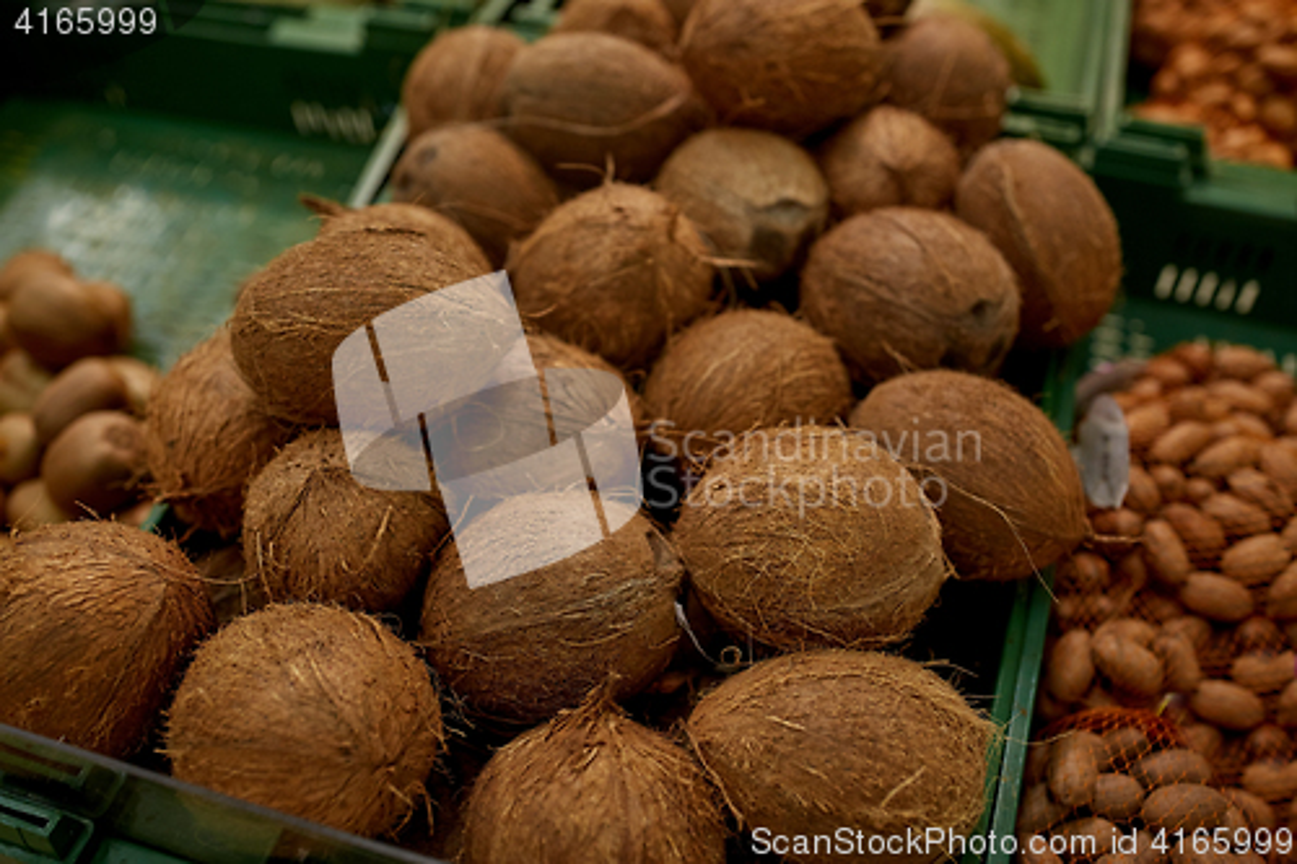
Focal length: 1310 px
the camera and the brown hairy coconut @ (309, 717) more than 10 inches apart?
yep
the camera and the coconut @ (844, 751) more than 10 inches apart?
yep
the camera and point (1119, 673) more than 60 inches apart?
nope
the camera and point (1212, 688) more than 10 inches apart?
yep
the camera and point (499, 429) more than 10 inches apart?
yep
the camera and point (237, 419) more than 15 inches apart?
yep
